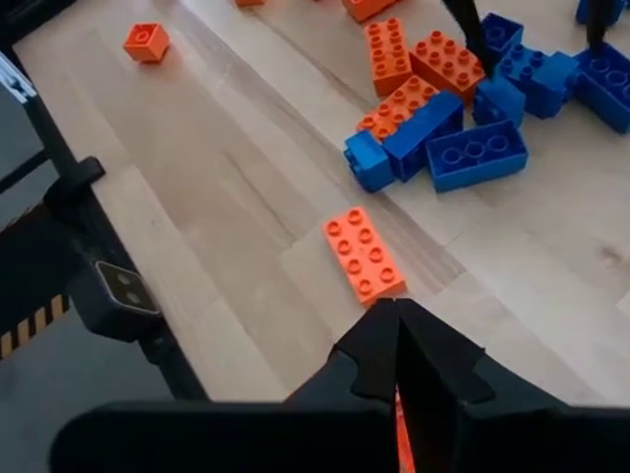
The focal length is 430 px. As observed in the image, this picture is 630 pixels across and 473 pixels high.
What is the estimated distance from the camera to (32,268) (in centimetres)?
150.8

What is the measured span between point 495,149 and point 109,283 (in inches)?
10.90

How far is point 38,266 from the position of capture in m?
1.506

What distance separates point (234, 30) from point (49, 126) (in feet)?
0.697

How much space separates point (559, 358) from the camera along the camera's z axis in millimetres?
236

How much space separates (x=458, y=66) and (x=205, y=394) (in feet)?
0.986

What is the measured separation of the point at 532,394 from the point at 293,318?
0.245 m

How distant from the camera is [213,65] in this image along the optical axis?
1.406ft

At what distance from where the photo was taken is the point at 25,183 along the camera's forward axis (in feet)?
5.663

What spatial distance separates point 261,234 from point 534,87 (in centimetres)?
22.4

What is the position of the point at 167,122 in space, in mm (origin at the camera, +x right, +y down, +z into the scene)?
(-136, -106, 414)

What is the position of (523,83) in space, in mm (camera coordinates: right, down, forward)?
(151, -111, 296)

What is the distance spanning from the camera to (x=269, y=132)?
0.372m

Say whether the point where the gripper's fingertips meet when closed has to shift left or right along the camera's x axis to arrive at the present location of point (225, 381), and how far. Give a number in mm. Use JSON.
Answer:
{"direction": "left", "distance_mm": 81}

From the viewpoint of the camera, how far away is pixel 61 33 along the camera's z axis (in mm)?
529

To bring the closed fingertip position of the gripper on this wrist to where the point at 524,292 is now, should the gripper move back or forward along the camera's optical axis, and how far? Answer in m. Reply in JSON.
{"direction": "forward", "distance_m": 0.149}

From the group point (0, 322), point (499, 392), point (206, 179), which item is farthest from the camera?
point (0, 322)

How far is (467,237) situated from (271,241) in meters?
0.144

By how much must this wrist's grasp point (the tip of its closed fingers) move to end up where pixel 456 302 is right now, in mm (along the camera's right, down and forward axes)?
(69, 24, 160)

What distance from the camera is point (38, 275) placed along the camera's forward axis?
1490 millimetres

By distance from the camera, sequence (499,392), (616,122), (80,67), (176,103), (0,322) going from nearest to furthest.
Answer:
1. (499,392)
2. (616,122)
3. (176,103)
4. (80,67)
5. (0,322)

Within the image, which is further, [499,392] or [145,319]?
[145,319]

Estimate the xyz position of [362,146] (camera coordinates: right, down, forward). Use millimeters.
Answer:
(34, -63, 299)

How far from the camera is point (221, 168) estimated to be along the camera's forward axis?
37.1 centimetres

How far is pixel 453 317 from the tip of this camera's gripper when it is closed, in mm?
173

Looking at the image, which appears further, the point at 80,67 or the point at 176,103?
the point at 80,67
